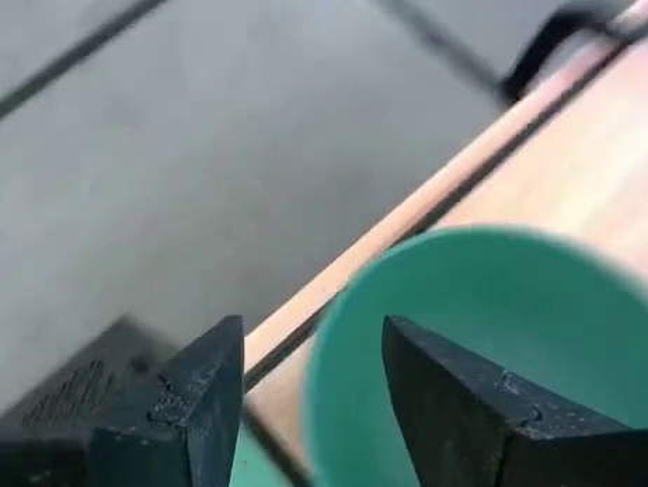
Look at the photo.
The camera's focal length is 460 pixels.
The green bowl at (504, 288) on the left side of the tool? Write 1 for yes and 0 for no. 0
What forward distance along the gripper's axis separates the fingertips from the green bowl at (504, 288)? Approximately 3.8 in.
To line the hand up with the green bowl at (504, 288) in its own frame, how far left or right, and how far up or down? 3.8 in to the right and 1.2 in down.
